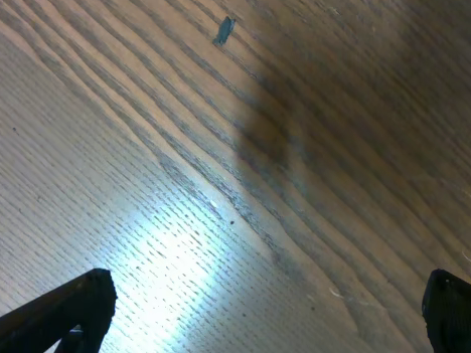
measured fingertip distance to the small dark fleck at (225, 29) (millimeters) = 127
